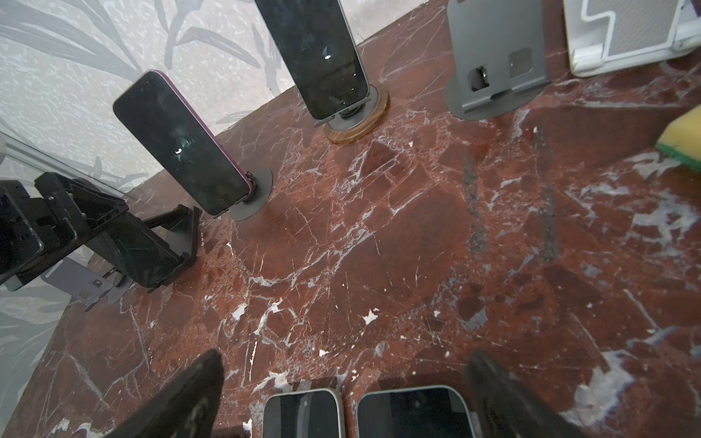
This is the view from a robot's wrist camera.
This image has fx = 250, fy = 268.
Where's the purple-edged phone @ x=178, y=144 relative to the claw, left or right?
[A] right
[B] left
B
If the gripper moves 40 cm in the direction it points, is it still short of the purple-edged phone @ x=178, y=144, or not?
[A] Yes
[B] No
B
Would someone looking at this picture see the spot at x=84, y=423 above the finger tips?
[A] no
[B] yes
A
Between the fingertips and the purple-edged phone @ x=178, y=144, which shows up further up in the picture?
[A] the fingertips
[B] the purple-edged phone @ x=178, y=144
B
